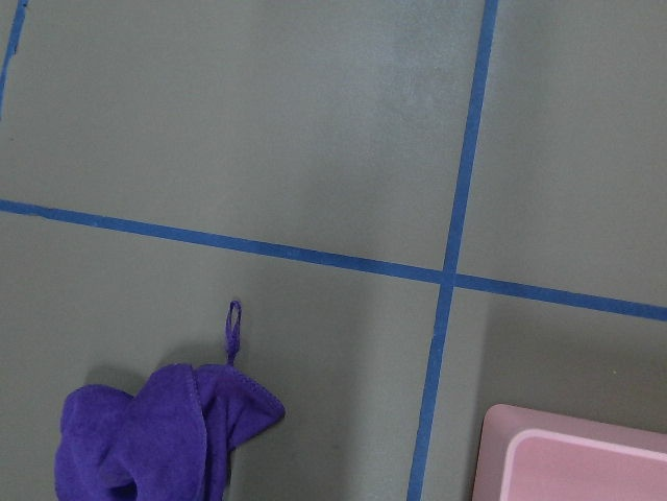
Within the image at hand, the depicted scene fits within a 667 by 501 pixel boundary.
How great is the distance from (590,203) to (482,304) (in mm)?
109

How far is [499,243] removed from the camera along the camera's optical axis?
0.361 m

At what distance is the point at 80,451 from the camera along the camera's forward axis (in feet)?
1.132

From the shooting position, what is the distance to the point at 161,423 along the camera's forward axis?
327 millimetres

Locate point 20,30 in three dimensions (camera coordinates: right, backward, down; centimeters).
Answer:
(-27.7, -42.1, -19.2)

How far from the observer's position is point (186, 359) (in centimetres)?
38.3

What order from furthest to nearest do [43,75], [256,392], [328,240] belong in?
[43,75] > [328,240] > [256,392]

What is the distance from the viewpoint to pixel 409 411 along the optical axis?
35.9 cm

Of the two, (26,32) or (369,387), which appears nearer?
(369,387)

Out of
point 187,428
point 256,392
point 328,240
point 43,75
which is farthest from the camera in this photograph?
point 43,75

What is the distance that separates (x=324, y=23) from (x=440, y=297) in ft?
0.780

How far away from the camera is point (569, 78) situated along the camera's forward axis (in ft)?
1.199

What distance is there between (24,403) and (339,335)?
0.267 m

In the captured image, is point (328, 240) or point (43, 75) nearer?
point (328, 240)

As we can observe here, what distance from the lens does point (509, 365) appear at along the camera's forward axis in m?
0.354

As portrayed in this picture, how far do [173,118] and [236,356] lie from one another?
20.1cm

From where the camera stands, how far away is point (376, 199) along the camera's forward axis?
0.374 meters

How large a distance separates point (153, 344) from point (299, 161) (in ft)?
0.615

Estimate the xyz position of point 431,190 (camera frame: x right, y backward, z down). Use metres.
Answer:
(0.075, -0.370, -0.045)

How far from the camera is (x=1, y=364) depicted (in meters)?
0.399

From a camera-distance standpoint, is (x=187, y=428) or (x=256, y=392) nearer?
(x=187, y=428)

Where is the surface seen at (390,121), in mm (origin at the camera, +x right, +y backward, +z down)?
(43, -378, -100)

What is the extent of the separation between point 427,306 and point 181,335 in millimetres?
195
